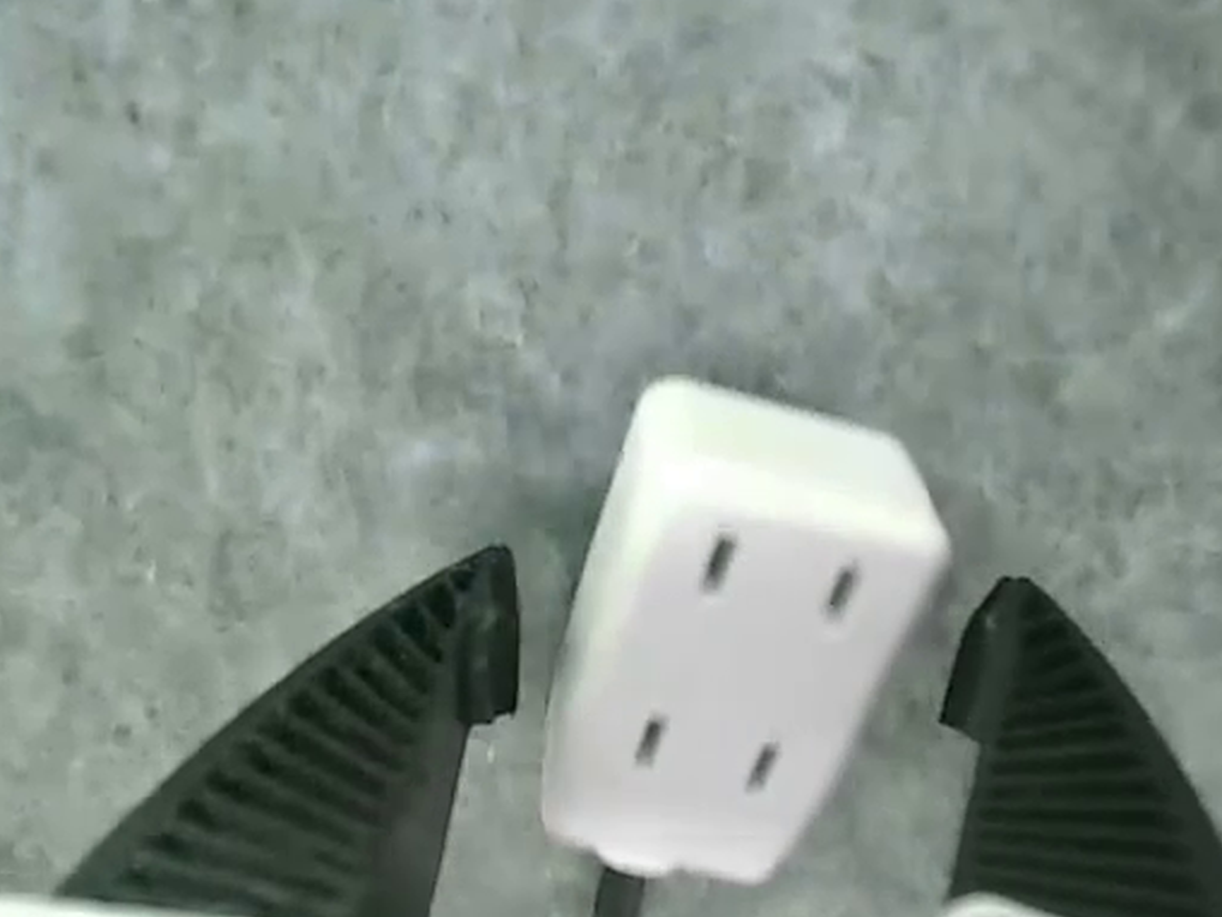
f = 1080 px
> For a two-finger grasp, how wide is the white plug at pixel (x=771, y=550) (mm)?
approximately 31 millimetres
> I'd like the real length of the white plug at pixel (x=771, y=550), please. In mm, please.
approximately 53 millimetres
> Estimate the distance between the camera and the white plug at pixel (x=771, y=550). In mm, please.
approximately 101 millimetres
